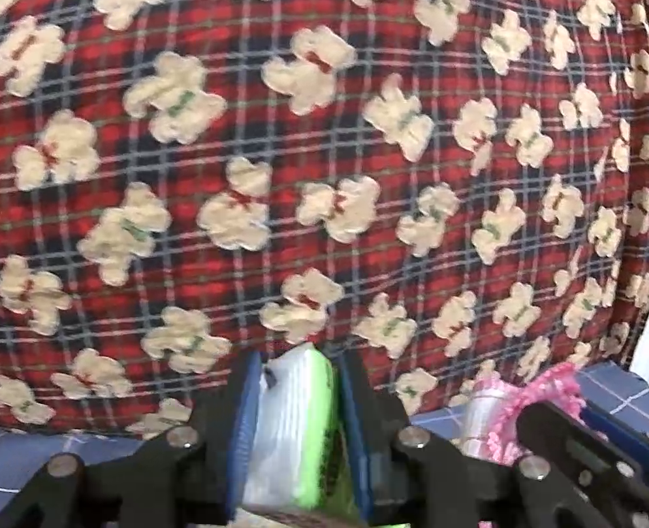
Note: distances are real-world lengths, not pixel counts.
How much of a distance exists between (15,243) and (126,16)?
0.21 metres

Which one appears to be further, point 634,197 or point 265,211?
point 634,197

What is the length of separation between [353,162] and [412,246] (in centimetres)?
10.4

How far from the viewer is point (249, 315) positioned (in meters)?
0.35

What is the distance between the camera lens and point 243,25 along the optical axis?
0.27m

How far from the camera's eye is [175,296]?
318mm

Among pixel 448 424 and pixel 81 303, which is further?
pixel 448 424

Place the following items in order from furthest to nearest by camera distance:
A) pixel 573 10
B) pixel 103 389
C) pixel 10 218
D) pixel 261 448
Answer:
pixel 573 10 → pixel 103 389 → pixel 10 218 → pixel 261 448

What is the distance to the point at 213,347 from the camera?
0.34 m

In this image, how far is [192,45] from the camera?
262 mm

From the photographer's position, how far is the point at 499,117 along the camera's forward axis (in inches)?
14.91

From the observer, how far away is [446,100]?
1.156 ft

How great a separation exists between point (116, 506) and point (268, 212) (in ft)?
0.91

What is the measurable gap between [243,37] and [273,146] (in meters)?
0.09

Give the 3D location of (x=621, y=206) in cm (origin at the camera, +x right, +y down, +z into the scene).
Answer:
(45.5, -8.6, 48.0)

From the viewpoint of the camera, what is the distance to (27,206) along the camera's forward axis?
0.25 metres

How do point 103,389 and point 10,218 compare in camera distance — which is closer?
point 10,218

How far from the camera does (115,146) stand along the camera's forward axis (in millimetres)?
265

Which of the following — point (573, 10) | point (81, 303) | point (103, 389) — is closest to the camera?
point (81, 303)

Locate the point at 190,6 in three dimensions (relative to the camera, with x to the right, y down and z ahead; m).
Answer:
(-0.103, -0.205, 0.256)

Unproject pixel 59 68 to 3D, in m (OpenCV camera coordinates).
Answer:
(-0.205, -0.154, 0.234)

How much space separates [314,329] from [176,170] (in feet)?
0.62

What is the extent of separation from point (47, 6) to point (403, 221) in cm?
38.2
